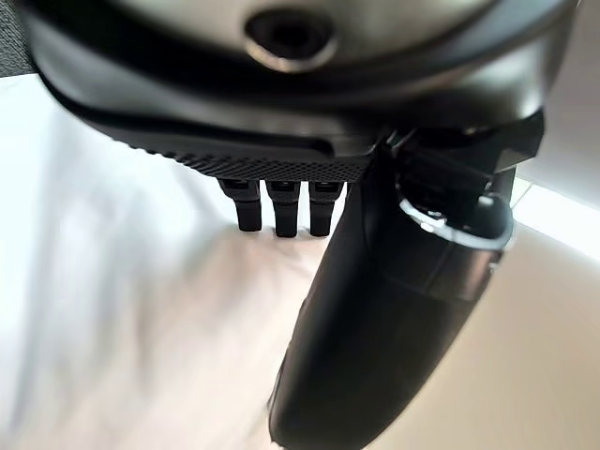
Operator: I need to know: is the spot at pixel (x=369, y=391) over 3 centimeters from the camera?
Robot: Yes.
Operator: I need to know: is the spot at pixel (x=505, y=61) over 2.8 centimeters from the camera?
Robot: Yes.
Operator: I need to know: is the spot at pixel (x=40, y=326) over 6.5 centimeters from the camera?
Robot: Yes.
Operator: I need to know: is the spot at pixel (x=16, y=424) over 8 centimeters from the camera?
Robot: Yes.
